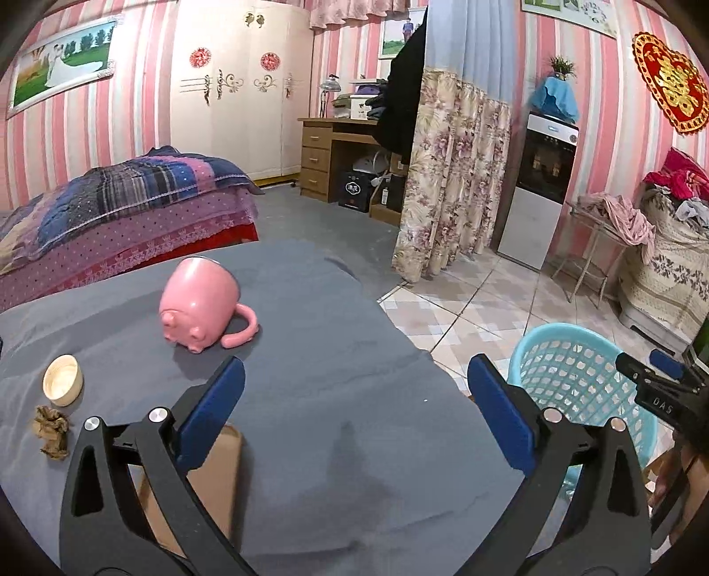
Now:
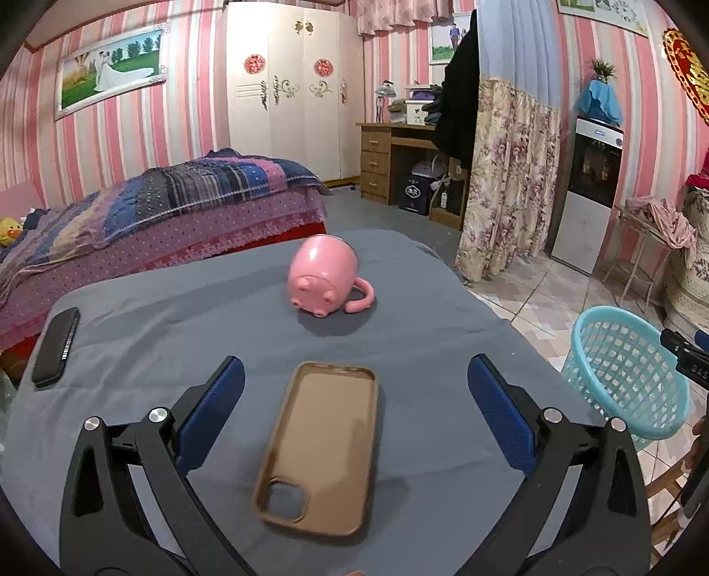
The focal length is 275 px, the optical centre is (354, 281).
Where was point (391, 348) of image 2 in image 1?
[267, 397]
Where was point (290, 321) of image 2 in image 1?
[165, 358]
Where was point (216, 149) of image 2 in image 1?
[157, 146]
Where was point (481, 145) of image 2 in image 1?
[421, 140]
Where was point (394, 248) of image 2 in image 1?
[297, 261]
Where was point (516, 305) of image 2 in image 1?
[458, 305]
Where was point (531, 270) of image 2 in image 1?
[476, 267]
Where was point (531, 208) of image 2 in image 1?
[475, 204]
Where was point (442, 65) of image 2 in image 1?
[390, 59]
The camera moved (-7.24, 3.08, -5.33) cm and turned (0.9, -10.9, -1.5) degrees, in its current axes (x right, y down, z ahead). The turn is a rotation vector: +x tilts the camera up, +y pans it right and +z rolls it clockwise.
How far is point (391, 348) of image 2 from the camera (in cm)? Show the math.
Match in image 1: (267, 397)
Lens distortion: too large to triangulate
Estimated depth ≈ 26.8 cm
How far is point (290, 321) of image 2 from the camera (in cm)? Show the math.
Match in image 1: (165, 358)
Lens distortion: too large to triangulate
Estimated depth ≈ 30.3 cm
